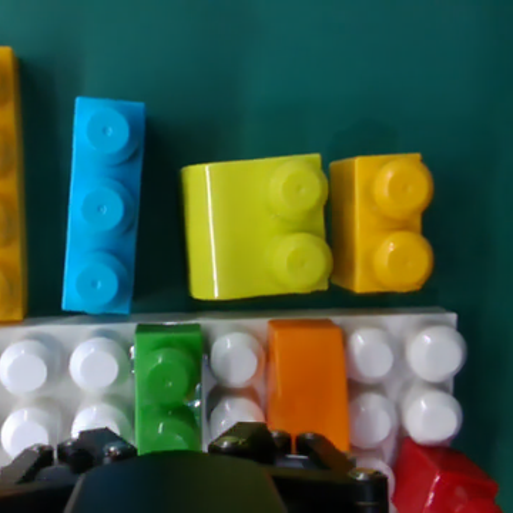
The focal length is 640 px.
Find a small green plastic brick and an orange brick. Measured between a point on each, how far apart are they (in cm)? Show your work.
Small green plastic brick: at (167, 385), depth ≈ 28.5 cm
Orange brick: at (308, 391), depth ≈ 29.3 cm
Offset in the image plane ≈ 6.4 cm
Depth offset = 29.3 - 28.5 = 0.8 cm
Distance = sqrt(offset in the image plane^2 + depth offset^2) = sqrt(6.4^2 + 0.8^2) = 6.4 cm
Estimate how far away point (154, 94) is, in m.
0.327
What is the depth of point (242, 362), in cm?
30.2
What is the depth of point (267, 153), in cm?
33.4
